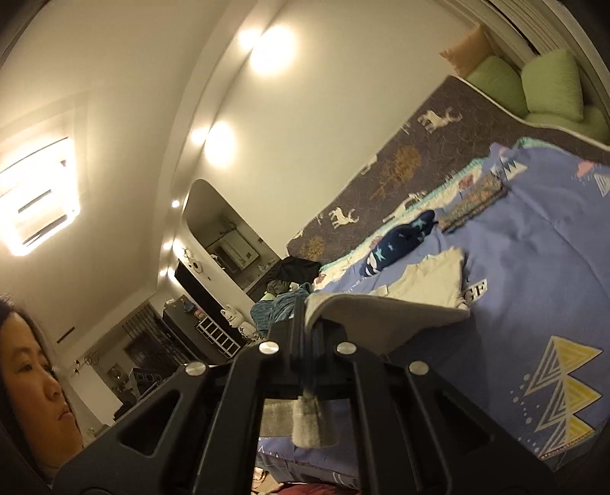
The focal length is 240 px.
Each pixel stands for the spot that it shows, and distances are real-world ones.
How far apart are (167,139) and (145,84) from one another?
2.691 ft

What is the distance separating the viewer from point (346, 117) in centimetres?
152.0

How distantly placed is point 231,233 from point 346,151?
3452 mm

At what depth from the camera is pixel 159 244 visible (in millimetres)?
3391

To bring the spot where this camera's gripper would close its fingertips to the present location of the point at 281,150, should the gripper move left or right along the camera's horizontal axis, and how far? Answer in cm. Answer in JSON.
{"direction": "left", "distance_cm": 20.7}

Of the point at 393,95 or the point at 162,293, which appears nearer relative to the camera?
the point at 393,95

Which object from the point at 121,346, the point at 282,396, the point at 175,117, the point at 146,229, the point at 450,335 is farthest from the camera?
the point at 121,346

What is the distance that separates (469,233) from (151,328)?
577.1 centimetres

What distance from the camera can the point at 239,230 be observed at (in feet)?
15.029

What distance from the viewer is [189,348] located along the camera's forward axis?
4.093 metres

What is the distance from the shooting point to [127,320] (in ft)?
12.804

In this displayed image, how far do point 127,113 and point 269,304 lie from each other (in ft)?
7.278

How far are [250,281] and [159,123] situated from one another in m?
3.043

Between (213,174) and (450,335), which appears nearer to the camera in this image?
(450,335)

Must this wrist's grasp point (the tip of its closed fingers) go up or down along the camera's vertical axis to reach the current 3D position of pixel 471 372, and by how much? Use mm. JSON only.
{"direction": "down", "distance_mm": 118}

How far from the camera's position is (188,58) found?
1471 mm

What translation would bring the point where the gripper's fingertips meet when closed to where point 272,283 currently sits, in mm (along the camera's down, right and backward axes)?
(303, -264, -1705)

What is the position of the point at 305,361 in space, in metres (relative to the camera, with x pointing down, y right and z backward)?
(0.045, 0.000, -0.079)

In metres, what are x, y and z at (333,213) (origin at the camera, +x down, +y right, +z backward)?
(-0.211, 0.209, -1.770)

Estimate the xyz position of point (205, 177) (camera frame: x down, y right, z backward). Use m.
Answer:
(-0.756, -1.185, -2.540)

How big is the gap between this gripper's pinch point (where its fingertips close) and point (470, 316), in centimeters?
28.6

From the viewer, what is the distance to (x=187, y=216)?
3.412 m

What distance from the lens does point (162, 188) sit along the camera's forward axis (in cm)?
260.2

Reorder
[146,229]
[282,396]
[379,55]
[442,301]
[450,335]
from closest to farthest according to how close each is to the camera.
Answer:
[282,396]
[450,335]
[442,301]
[379,55]
[146,229]

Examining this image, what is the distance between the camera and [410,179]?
1.250m

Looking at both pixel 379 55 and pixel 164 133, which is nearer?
pixel 379 55

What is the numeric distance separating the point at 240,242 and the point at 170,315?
2159 mm
